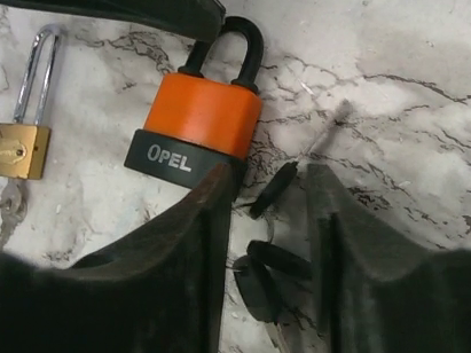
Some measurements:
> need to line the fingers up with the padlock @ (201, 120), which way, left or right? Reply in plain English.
To line up with the padlock @ (201, 120), the gripper must shift left.
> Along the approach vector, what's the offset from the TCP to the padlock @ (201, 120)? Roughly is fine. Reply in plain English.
Only counting the approach direction, the padlock @ (201, 120) is forward of the fingertip plane by 1 inch.
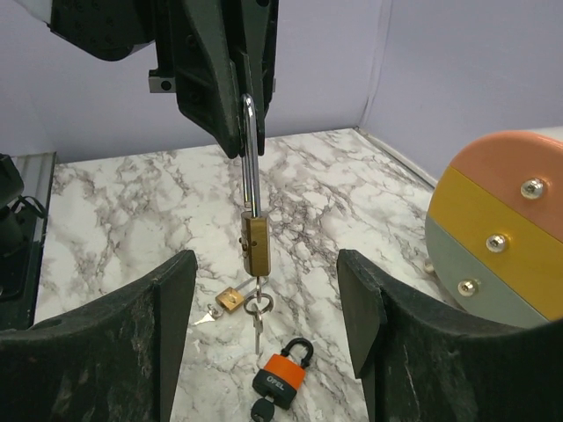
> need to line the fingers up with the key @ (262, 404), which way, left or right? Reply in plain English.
To line up with the key @ (262, 404), the gripper must shift left.
